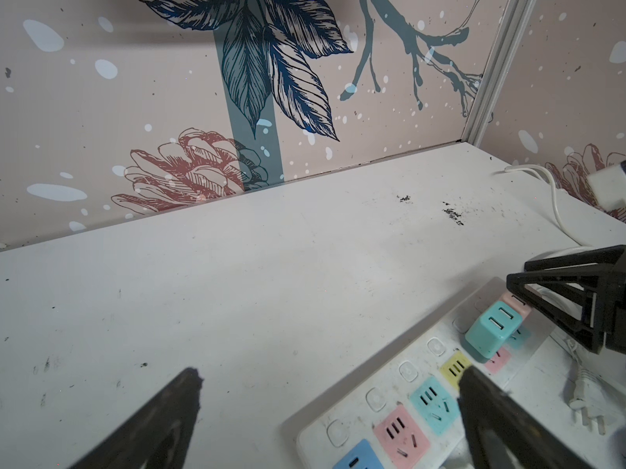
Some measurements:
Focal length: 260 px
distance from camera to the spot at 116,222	49.4 cm
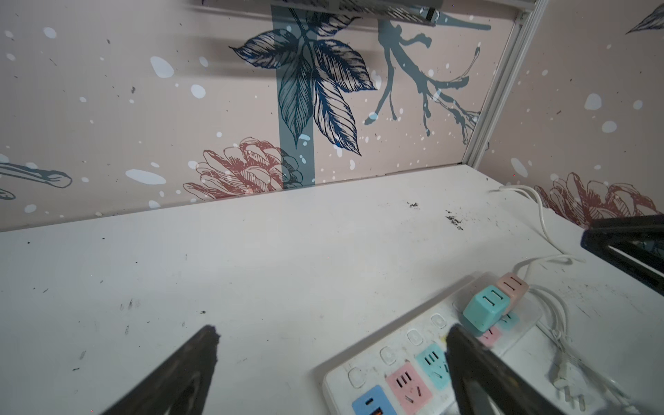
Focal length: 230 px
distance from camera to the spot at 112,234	40.9 cm
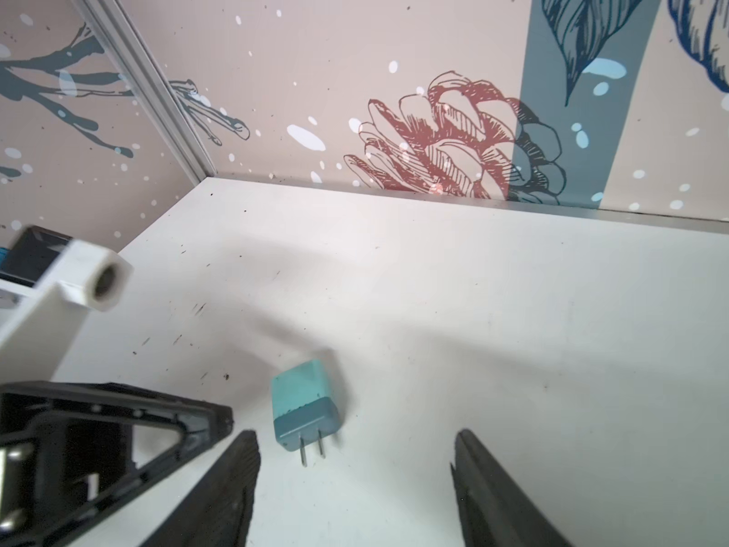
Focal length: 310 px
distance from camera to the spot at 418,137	36.9 cm
